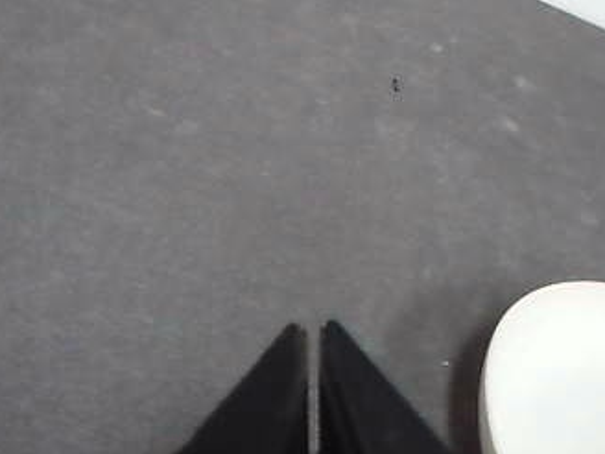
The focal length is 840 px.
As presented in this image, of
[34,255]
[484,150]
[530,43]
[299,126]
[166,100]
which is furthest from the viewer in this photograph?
[530,43]

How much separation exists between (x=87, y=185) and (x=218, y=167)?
61 mm

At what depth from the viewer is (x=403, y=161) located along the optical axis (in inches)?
16.44

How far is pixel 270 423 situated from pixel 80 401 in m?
0.16

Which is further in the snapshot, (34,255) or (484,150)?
(484,150)

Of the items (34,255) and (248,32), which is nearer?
(34,255)

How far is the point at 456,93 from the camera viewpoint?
0.51 m

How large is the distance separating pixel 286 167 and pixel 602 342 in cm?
15.1

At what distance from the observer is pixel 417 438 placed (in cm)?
9.1

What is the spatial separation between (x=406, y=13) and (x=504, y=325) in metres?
0.32

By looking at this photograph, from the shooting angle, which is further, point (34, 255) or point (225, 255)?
point (225, 255)

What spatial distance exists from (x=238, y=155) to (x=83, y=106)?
0.07 metres

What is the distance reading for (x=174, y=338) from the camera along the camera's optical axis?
27.5cm

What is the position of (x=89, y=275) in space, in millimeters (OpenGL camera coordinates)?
(-70, -16, -280)

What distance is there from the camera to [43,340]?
0.838 ft

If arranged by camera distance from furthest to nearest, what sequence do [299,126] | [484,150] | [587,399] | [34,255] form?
[484,150], [299,126], [587,399], [34,255]

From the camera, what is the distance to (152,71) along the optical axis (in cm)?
38.8

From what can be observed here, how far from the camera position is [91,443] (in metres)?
0.24

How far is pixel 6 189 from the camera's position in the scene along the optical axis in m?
0.29

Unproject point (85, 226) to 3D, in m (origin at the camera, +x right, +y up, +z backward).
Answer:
(-0.076, 0.001, -0.297)

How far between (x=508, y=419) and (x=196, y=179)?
0.489ft

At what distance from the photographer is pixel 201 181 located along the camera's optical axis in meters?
0.34

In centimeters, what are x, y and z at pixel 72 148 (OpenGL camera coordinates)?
(-8.9, 3.1, -32.5)
